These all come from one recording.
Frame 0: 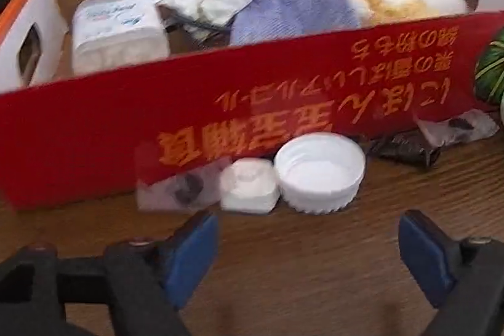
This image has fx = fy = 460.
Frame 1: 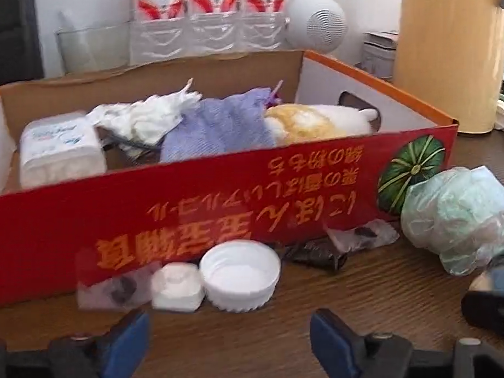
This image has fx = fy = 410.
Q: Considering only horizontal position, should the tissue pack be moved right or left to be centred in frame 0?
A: Right
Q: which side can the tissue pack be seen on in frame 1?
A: Left
